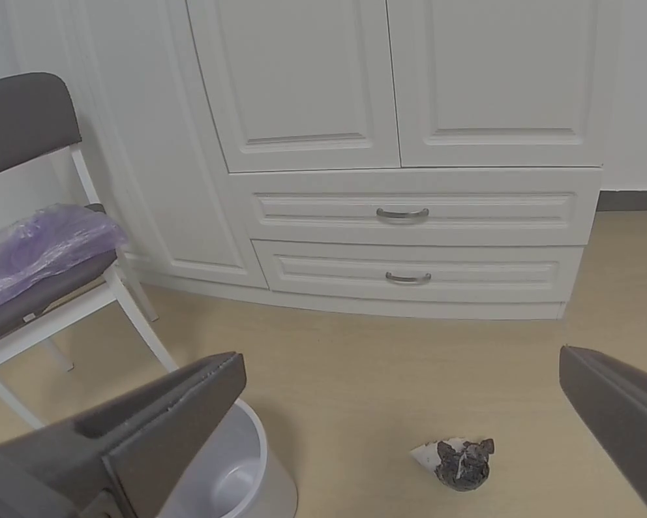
Which is the more distant of pixel (293,20) and pixel (437,286)?
Depth comparison of pixel (293,20) and pixel (437,286): the farther is pixel (437,286).
Which is the more distant of pixel (499,30) and pixel (361,59)?
Depth comparison of pixel (499,30) and pixel (361,59): the farther is pixel (361,59).
Which is the more distant of pixel (376,390) and pixel (218,291)?
Depth comparison of pixel (376,390) and pixel (218,291): the farther is pixel (218,291).
Need depth of pixel (593,336) from the camera.
The estimated depth of pixel (593,336) from the camera is 68.4 centimeters.
How far from pixel (293,20) is pixel (499,30)?
The vector from pixel (499,30) to pixel (293,20) has a length of 35.7 centimeters.
How far is pixel (218,291) away from pixel (437,286)?
The real-world distance between pixel (218,291) and pixel (437,286) is approximately 68.7 centimeters.
